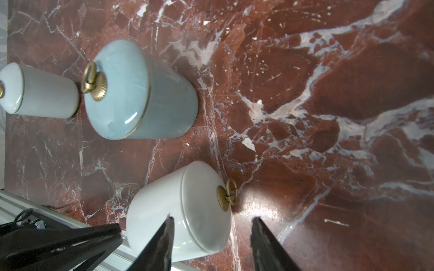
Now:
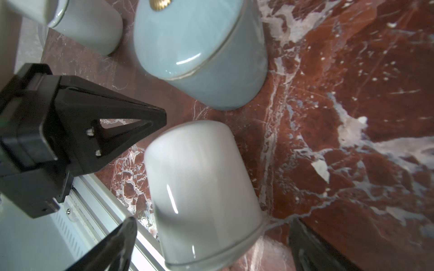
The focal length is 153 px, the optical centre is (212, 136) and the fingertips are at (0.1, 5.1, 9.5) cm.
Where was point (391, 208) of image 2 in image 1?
[292, 151]
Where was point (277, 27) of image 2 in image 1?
[192, 57]
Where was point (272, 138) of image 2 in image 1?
[214, 135]
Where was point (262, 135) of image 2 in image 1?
[207, 136]
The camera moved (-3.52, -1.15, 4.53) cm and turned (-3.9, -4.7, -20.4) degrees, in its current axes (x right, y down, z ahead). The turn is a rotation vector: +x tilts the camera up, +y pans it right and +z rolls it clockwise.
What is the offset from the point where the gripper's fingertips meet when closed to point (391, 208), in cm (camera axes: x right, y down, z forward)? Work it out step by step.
Same point in image 1: (292, 151)
Lens distortion: small
With the camera's turn undone = (292, 151) rotated by (3.9, 4.7, 20.4) degrees = (299, 171)
Parallax in x = 299 - 391 = -92 px
Pixels from centre = 299 - 212 = 87 px
Depth = (focal length * move right - pixels from centre * move ahead) / parallax = (153 * (-3.52) - 87 * 4.53) / (-92) = (-538.56 - 394.11) / (-92) = -932.67 / (-92) = 10.1 cm
Right of the camera: about 11.9 cm
Down from the camera: about 4.4 cm
From the fingertips = (right, down, depth) - fingertips = (11.9, 4.4, 10.1) - (0.1, 5.1, 9.5) = (11.8, -0.7, 0.6) cm
Between the fingers? no
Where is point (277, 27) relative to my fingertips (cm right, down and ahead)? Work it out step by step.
Same point in image 1: (192, 57)
Lens distortion: small, but non-square pixels can throw off triangulation
Depth: about 14.5 cm
Right of the camera: about 6.3 cm
Down from the camera: about -9.7 cm
From the fingertips = (right, down, depth) - fingertips = (6.3, -9.7, 14.5) - (0.1, 5.1, 9.5) = (6.2, -14.8, 5.0) cm
Between the fingers? no
